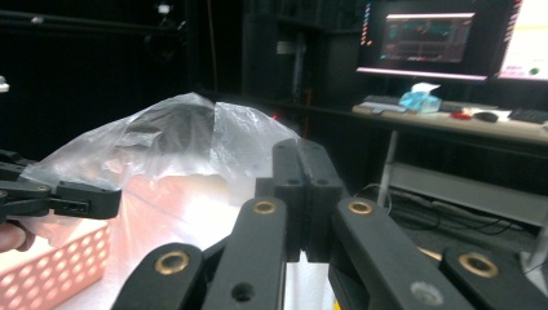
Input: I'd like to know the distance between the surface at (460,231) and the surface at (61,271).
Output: 195.3 cm
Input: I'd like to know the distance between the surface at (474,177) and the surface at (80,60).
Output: 201.6 cm
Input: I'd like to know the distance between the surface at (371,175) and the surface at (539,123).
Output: 85.1 cm
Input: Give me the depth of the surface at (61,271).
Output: 33.0 cm
